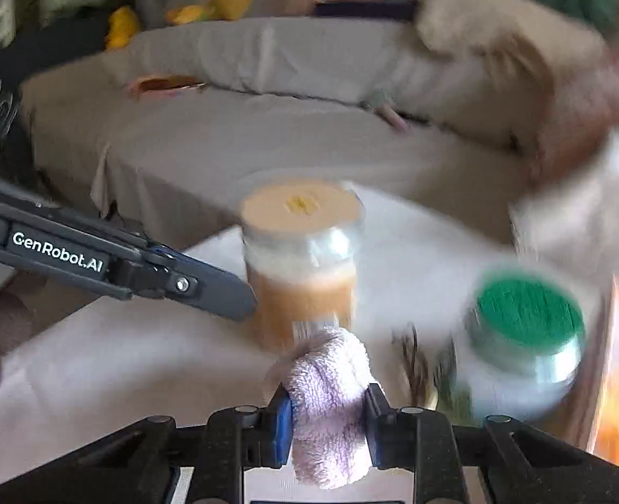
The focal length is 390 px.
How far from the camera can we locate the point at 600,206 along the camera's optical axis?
0.911 ft

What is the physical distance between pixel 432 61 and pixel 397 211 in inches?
26.50

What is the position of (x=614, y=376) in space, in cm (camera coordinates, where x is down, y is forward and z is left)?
(7.8, 20.0, -20.6)

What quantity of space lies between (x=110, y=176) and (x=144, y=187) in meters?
0.224

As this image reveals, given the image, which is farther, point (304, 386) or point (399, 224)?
point (399, 224)

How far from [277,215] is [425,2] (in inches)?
34.76

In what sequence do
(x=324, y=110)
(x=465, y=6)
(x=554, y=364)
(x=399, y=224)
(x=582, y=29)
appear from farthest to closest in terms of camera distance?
(x=324, y=110), (x=465, y=6), (x=582, y=29), (x=399, y=224), (x=554, y=364)

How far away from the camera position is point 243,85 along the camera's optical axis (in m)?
1.376

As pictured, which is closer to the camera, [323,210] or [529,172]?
[323,210]

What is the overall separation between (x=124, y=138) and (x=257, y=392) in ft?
3.338

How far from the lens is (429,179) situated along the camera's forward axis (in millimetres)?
653

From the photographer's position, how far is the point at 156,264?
0.151 m

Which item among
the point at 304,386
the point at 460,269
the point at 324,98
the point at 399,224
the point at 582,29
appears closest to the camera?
the point at 304,386

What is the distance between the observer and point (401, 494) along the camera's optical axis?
0.592 ft

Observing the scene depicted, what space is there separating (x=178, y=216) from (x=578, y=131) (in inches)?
29.05

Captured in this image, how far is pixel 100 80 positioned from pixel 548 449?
2.299m

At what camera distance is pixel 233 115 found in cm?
105.0

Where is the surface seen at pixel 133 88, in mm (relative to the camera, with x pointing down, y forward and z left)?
(-667, 1392, 702)

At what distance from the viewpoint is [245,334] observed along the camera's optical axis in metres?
0.291

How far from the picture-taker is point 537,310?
18.8 cm

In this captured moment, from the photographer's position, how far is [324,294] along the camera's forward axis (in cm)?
23.1

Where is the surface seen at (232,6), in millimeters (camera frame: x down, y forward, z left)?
(-1002, 1375, 317)

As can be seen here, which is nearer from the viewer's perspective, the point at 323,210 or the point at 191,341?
the point at 323,210
